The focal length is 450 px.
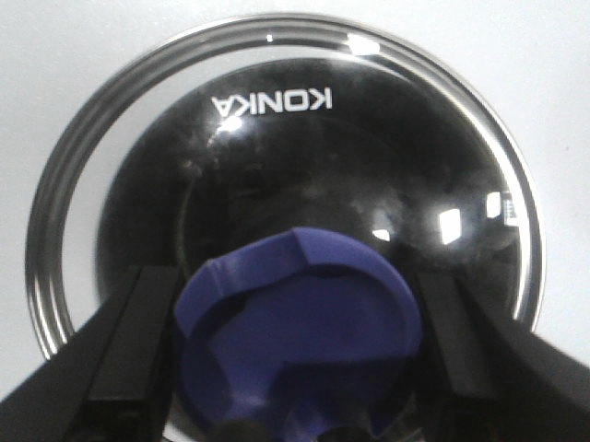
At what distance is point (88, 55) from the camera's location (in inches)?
9.93

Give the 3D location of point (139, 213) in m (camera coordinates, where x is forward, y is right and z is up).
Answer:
(0.192, -0.066, -0.005)

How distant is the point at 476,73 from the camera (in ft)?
0.83

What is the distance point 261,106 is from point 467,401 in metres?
0.14

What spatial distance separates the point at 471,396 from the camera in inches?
3.08

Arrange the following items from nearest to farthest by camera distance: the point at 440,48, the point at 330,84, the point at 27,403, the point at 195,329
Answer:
the point at 27,403
the point at 195,329
the point at 330,84
the point at 440,48

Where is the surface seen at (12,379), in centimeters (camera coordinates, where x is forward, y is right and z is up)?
(27.2, -17.0, -10.7)

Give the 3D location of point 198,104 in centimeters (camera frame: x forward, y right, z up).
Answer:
(19.0, -4.1, 4.0)

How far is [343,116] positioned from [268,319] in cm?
11.8

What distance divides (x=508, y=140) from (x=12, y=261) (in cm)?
27.5

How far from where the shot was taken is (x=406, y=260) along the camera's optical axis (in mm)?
196

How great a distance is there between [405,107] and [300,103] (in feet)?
0.14

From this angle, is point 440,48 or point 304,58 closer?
point 304,58

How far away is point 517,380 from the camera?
0.08 metres

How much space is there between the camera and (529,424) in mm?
73

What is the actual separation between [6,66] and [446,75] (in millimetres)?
234

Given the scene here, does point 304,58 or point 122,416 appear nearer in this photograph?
point 122,416

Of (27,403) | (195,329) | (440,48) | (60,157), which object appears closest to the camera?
(27,403)

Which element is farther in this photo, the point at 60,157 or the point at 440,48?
the point at 440,48

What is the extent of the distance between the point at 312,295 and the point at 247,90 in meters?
0.12

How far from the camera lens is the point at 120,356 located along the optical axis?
8.1cm

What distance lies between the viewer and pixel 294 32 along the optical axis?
0.661ft

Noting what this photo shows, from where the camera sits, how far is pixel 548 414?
0.07 meters
